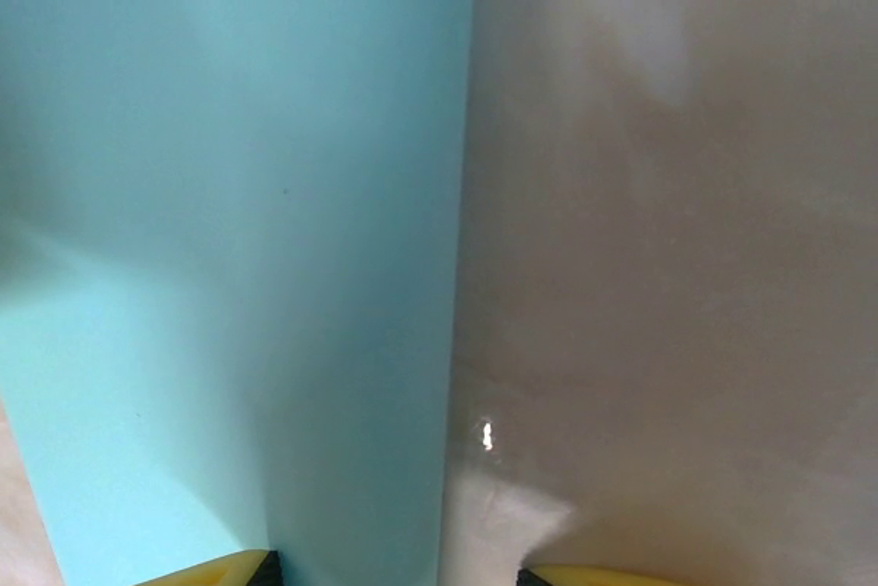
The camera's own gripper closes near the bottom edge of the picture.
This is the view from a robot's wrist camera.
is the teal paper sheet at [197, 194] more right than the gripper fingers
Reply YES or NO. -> NO
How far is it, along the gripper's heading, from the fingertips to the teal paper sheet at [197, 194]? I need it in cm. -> 0.9
